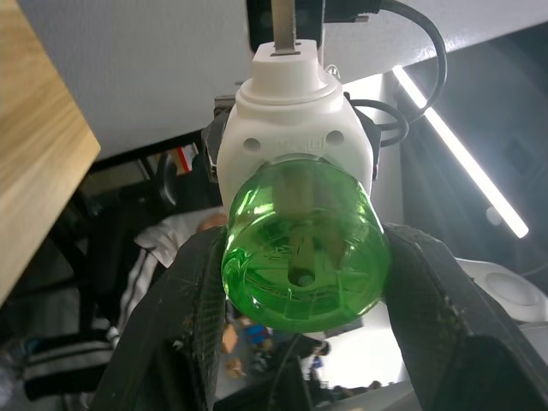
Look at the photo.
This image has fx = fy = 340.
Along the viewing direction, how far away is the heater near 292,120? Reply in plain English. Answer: That's 3.8 in.
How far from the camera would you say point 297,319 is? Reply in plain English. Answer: Somewhere near 3.5 in.
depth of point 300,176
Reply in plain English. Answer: I'd say 3.6 in.
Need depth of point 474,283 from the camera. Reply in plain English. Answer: 2.7 in from the camera.
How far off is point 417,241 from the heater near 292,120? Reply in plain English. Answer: approx 1.8 in
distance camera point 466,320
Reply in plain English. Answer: 2.4 in or so.
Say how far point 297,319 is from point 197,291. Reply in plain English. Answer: Best guess: 1.3 in.
